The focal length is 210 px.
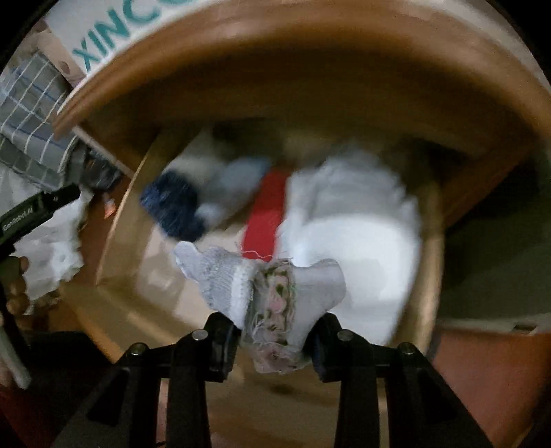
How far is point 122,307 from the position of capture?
198mm

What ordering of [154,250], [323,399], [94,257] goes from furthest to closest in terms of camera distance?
[94,257] > [154,250] > [323,399]

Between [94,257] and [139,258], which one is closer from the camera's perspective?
[139,258]

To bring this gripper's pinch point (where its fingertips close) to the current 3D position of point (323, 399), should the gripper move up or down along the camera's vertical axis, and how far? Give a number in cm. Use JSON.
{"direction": "down", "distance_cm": 9.4}

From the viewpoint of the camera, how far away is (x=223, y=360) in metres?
0.069

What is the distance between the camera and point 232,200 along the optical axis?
8.99 inches

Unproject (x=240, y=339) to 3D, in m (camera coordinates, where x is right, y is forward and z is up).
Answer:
(-0.015, 0.092, -0.048)

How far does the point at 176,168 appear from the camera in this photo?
0.227 metres

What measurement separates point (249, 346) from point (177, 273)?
0.671 feet

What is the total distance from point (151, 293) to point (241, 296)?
24.2 centimetres

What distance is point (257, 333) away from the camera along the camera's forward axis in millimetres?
88

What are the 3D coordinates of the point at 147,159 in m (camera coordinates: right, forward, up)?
(-0.163, 0.231, 0.104)

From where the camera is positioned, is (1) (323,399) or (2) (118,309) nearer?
(1) (323,399)

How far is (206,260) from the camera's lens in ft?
0.331

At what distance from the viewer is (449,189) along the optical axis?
156 millimetres

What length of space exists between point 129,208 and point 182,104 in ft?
0.536

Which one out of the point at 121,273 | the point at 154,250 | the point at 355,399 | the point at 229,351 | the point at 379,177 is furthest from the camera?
the point at 154,250

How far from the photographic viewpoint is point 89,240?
712mm

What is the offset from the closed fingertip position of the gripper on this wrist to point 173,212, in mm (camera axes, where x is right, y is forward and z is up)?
(-110, 87, 64)

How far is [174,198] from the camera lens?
0.211 metres

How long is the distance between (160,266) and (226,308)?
22.8 centimetres

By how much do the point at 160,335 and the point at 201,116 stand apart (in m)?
0.201

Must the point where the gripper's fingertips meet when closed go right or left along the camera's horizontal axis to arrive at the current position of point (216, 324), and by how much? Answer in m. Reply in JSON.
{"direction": "left", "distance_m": 0.026}

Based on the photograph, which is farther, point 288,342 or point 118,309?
point 118,309

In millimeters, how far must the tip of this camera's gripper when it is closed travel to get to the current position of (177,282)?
181

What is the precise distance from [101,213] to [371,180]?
3.434 feet

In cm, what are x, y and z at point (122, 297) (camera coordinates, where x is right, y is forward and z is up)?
(-19.8, 22.2, -8.0)
